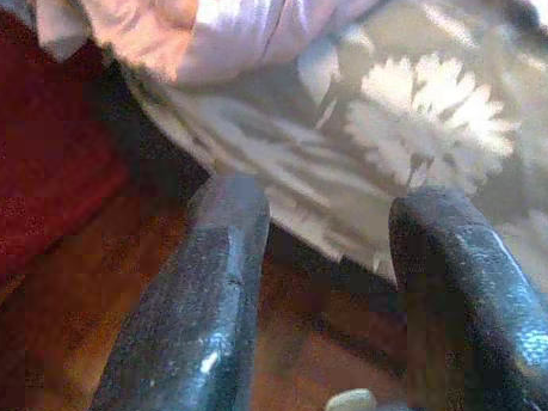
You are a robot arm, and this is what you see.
The camera is separated from the point at (x=377, y=160) by 30 cm.
The front-to-back separation from the point at (x=374, y=102) back to the point at (x=314, y=231) is 14 cm.
From the point at (x=494, y=133) to the point at (x=374, y=102) it is 7 cm.
The point at (x=494, y=133) lies at roughly 25 cm from the camera.
Measured point to point, the point at (x=541, y=4) and the point at (x=131, y=0) are 22 cm apart.
The estimated depth of the point at (x=300, y=16) from the camera is 24 cm.
Measured from the camera, the point at (x=541, y=4) is 23 cm away.
